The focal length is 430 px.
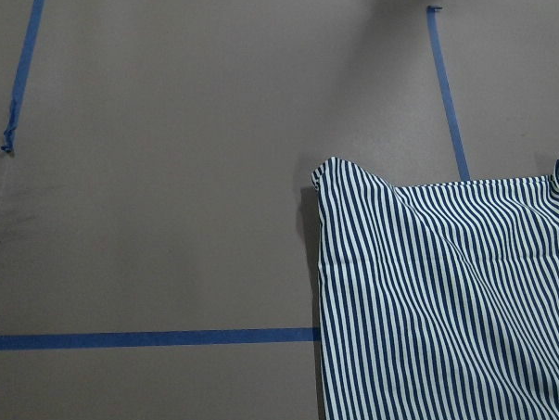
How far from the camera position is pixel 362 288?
33.5 centimetres

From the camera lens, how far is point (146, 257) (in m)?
0.34

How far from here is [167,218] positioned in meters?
0.35

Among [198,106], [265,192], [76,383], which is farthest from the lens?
[198,106]

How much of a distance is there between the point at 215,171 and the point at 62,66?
171mm

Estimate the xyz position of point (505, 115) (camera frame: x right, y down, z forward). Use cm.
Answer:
(22.8, -9.5, 43.2)

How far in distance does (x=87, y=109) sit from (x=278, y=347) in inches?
10.16

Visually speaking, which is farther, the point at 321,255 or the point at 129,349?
the point at 321,255

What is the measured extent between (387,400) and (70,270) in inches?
9.99

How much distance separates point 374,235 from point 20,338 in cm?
27.2

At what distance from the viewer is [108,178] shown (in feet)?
1.17

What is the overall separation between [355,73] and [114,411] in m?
0.36

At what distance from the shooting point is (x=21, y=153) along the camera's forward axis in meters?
0.35

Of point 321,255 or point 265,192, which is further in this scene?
point 265,192

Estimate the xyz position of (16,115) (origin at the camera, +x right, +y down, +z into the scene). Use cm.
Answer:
(-22.2, -8.0, 36.7)

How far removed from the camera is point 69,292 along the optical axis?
31.8 cm

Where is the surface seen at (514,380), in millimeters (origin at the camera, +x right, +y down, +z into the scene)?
(180, 131, 327)

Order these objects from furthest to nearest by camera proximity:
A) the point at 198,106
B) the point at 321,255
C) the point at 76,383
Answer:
the point at 198,106, the point at 321,255, the point at 76,383

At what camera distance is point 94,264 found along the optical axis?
1.077 ft

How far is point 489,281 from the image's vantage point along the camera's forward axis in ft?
1.17

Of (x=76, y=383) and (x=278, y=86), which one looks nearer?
(x=76, y=383)

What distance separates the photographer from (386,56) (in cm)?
44.3

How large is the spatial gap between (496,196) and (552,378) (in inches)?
6.19
